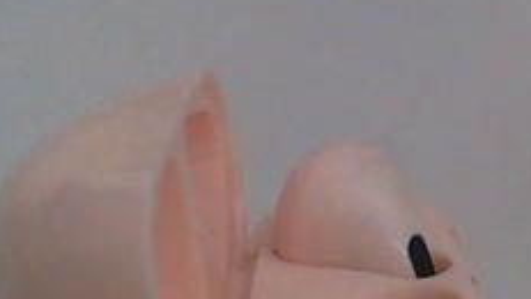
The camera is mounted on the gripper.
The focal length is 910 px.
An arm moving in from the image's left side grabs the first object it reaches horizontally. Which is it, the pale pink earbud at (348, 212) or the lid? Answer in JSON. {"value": "the lid"}
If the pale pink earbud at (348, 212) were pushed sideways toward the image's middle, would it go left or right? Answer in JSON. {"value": "left"}
